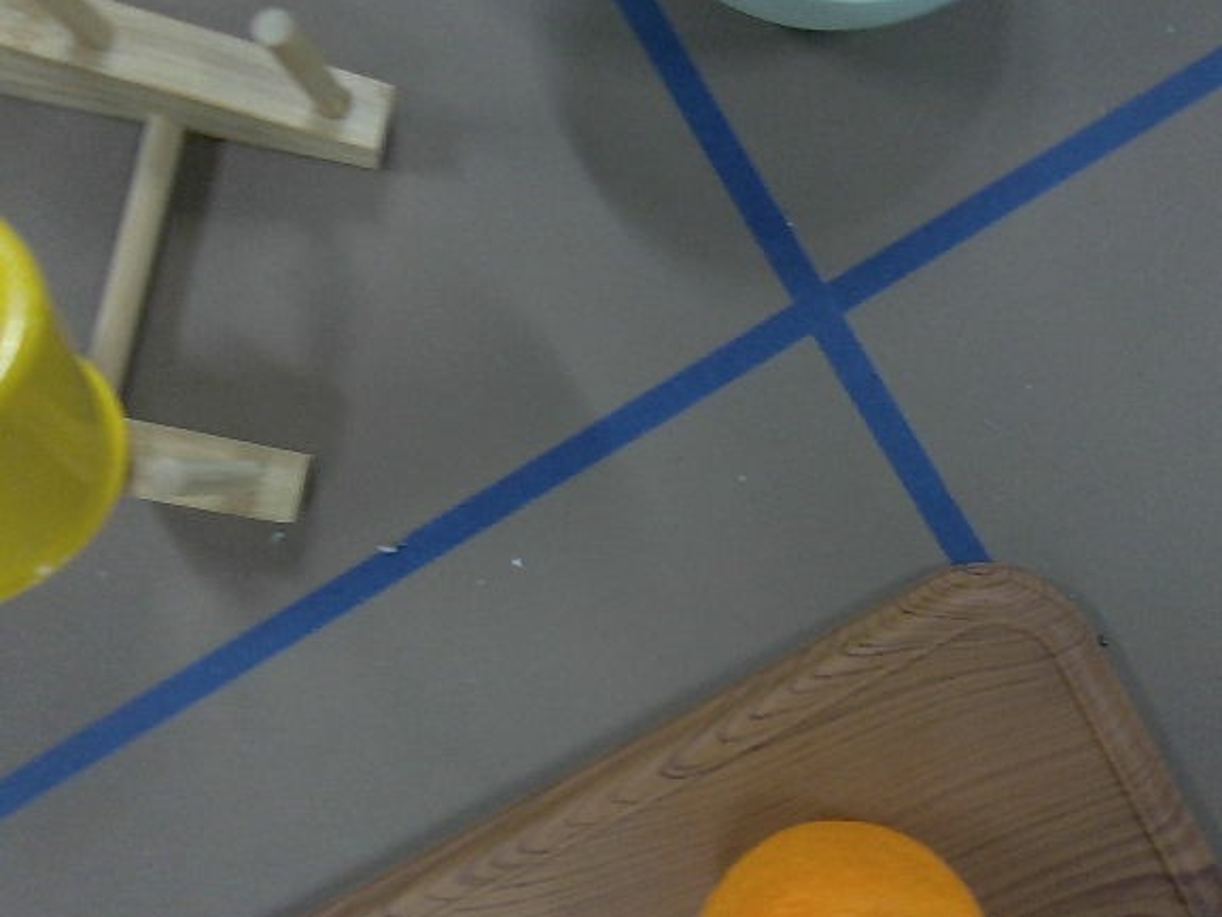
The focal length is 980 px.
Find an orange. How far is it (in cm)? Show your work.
Position in the image: (841, 907)
Edges: (705, 902), (976, 902)
Span in the image = 976 - 705 = 271 px
Actual span ≈ 6.5 cm
Depth = focal length * actual span / span in the image = 980 * 6.5 / 271 = 23.5 cm
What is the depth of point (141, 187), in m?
0.267
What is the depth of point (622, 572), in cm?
27.6
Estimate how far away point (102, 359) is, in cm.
26.4
